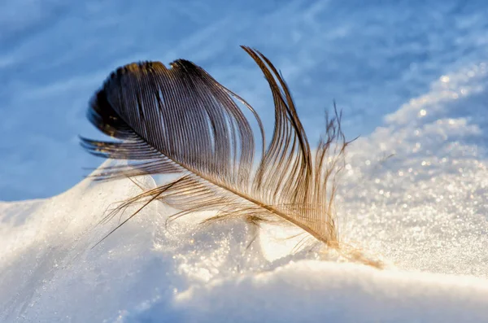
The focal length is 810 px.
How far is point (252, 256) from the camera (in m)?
0.154
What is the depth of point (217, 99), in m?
0.165
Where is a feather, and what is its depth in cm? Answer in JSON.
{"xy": [218, 146], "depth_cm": 16.6}
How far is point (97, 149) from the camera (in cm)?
16.2
